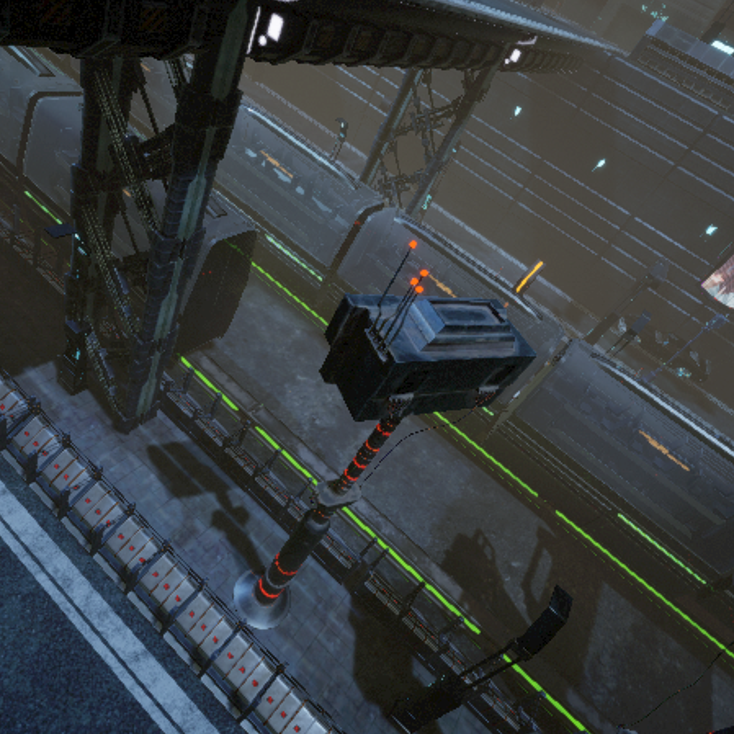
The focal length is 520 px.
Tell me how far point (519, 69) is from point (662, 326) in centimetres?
1856

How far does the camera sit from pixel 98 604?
37.6 feet

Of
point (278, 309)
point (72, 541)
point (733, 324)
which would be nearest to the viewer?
point (72, 541)

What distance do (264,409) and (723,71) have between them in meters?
27.5

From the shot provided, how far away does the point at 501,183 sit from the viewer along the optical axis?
107 feet

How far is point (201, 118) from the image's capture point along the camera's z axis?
864cm

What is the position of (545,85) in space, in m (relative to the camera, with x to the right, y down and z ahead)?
(9.99, -15.97, 29.18)

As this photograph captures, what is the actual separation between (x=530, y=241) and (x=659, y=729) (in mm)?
25124

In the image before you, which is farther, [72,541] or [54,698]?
[72,541]

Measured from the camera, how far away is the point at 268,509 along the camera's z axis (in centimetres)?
1453

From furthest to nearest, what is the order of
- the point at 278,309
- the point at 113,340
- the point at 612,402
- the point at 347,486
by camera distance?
1. the point at 278,309
2. the point at 612,402
3. the point at 113,340
4. the point at 347,486

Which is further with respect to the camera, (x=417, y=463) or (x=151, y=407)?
(x=417, y=463)

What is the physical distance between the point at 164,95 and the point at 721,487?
26.0 m

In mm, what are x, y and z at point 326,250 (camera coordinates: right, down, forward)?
(-1824, -5111, 22355)

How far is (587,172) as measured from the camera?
99.0 ft

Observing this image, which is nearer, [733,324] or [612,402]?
[612,402]

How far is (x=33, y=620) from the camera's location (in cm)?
1077

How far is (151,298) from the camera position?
1117 centimetres

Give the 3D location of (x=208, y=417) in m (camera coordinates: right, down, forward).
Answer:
(-4.76, 1.46, 15.45)

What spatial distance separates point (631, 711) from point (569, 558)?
4.61 m

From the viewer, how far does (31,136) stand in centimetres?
1587

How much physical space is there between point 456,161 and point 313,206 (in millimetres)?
16857

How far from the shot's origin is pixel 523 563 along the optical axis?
1888 centimetres
